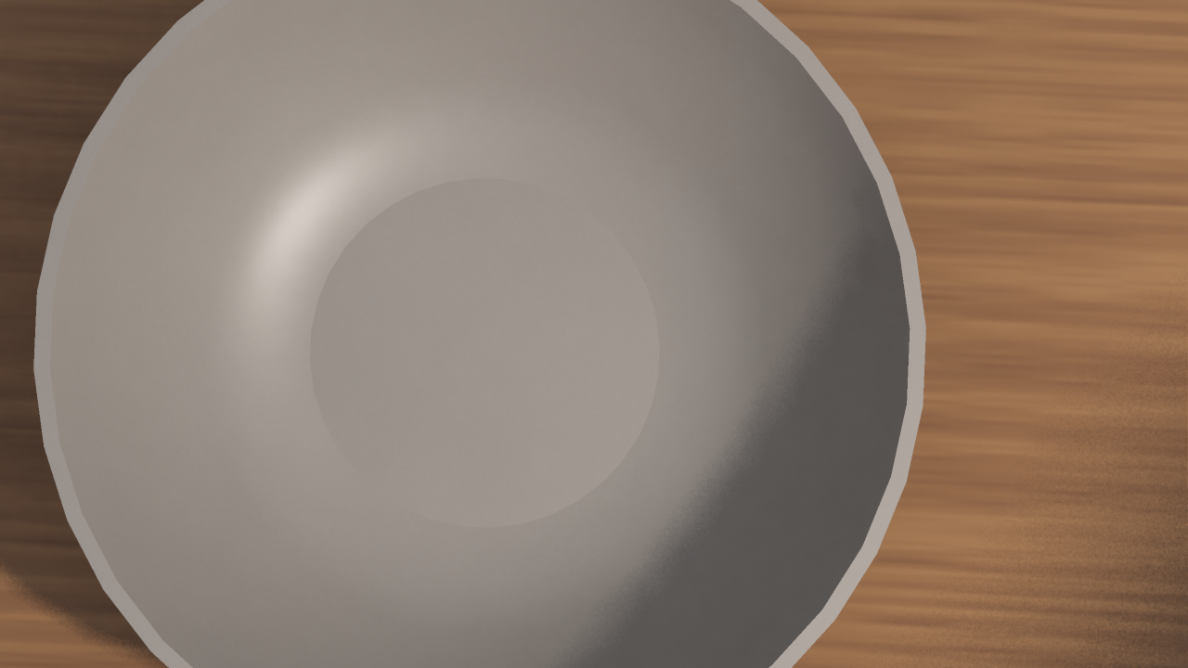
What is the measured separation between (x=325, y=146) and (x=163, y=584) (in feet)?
0.304

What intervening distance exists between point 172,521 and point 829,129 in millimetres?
145

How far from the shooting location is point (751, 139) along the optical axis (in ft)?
3.045

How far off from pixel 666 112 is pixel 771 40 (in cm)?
4.0

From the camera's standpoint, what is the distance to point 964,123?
95.2 cm

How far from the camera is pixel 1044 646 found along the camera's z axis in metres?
0.950

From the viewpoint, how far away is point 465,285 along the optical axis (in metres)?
0.947

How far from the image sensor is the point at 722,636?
36.16 inches

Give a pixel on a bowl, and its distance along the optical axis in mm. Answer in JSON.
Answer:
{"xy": [480, 338], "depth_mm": 947}

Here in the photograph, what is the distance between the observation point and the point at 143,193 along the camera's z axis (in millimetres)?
920

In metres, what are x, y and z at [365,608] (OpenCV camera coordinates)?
(-0.044, 0.053, 0.937)

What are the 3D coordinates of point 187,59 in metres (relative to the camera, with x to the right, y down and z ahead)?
(-0.076, -0.051, 0.908)

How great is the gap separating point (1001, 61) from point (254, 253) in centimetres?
15.0

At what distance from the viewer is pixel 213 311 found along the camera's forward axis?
3.082 ft

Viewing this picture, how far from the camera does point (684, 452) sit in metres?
0.945
